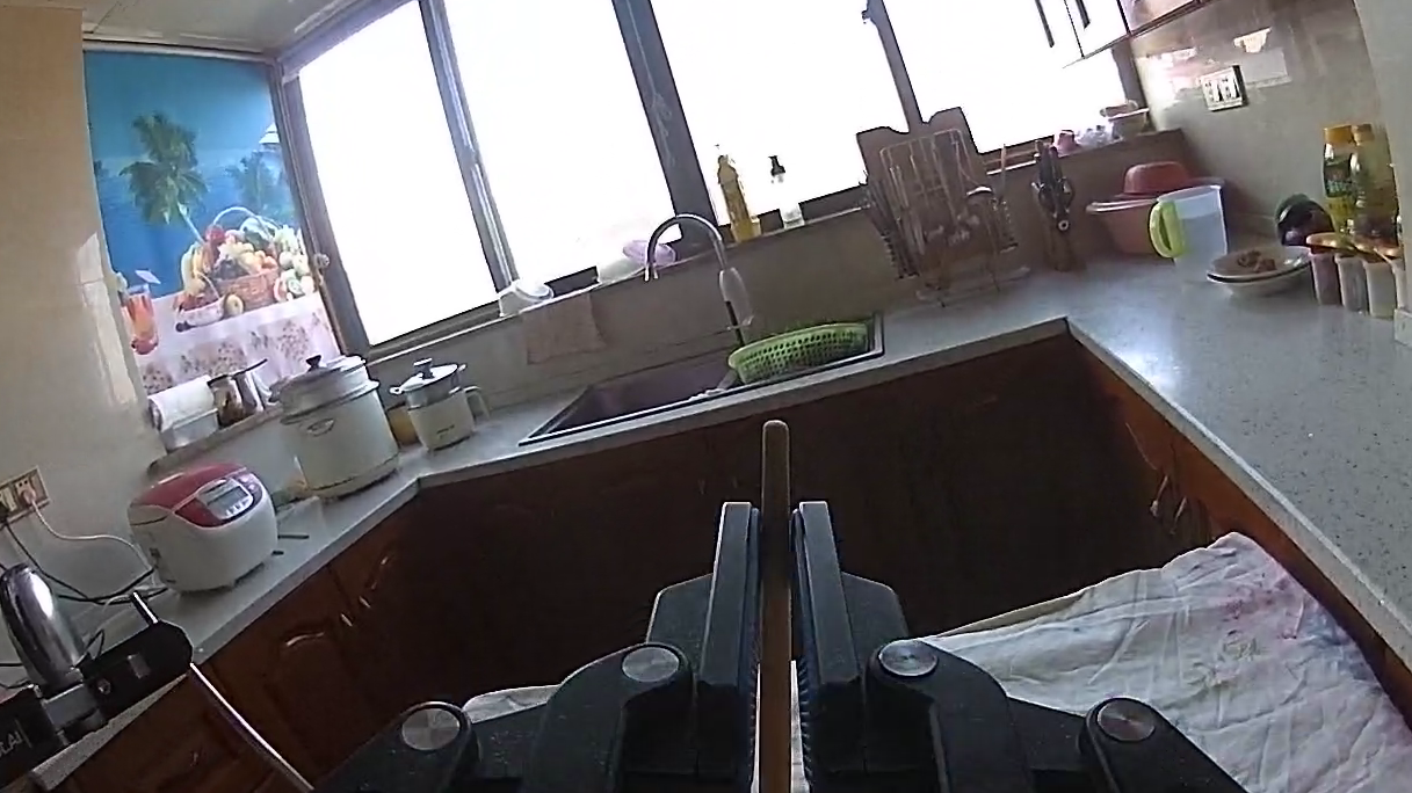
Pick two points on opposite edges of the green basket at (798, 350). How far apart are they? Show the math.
Actual size ≈ 27.9 cm
Edge pixels: (733, 369), (869, 330)
Apparent size = √((869 − 733)² + (369 − 330)²) = 141 px
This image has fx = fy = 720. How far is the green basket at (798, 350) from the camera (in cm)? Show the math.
Depth = focal length × actual size ÷ apparent size = 720 × 27.9 ÷ 141 = 142.5 cm
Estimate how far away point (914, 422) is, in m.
1.27
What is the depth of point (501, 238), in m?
1.97
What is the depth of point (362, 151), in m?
1.93
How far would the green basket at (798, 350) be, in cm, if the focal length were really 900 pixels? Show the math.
Depth = focal length × actual size ÷ apparent size = 900 × 27.9 ÷ 141 = 178.1 cm
